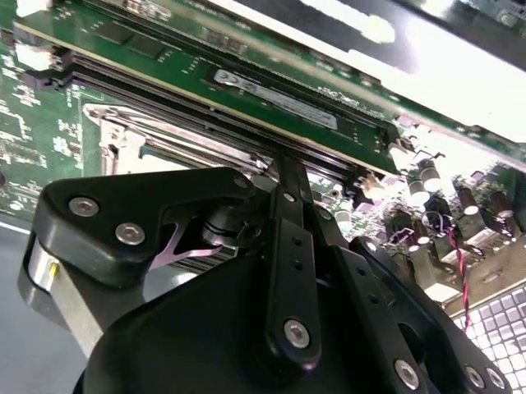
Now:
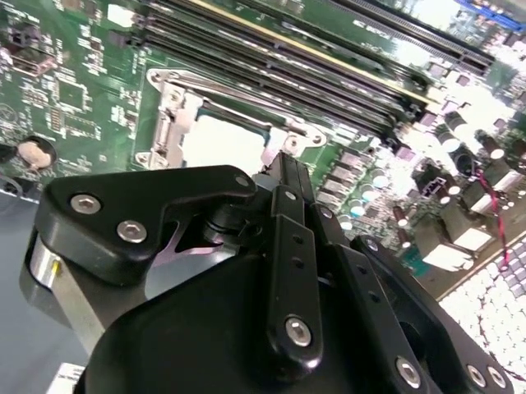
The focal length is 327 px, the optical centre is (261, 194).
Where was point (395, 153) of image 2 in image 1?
[355, 208]
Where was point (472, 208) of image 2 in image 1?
[442, 260]
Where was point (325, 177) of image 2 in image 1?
hidden
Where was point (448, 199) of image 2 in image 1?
[417, 247]
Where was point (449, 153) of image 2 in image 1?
[421, 201]
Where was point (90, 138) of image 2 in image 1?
[36, 165]
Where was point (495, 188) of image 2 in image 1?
[467, 243]
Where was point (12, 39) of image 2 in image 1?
out of view
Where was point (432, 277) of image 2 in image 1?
hidden
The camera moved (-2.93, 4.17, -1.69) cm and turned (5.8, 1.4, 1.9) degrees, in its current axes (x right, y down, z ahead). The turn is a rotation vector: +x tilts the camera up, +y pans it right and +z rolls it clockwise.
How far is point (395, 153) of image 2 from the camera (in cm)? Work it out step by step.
Match in image 1: (355, 208)
Lens distortion: small
With the camera's turn undone = (355, 208) rotated by (-5.8, -1.4, -1.9) degrees = (348, 238)
Disparity in y = 238 - 153 = 85 px
Pixels from centre = 238 - 194 = 44 px
Depth = (focal length * move down - pixels from centre * move ahead) / disparity = (327 * 4.17 - 44 * (-1.69)) / 85 = (1363.59 - (-74.36)) / 85 = 1437.95 / 85 = 16.9 cm
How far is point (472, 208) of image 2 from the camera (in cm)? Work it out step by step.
Match in image 1: (442, 260)
Lens distortion: small
With the camera's turn undone = (442, 260) rotated by (-5.8, -1.4, -1.9) degrees = (439, 288)
Disparity in y = 288 - 208 = 80 px
Pixels from centre = 288 - 194 = 94 px
Depth = (focal length * move down - pixels from centre * move ahead) / disparity = (327 * 4.17 - 94 * (-1.69)) / 80 = (1363.59 - (-158.86)) / 80 = 1522.45 / 80 = 19.0 cm
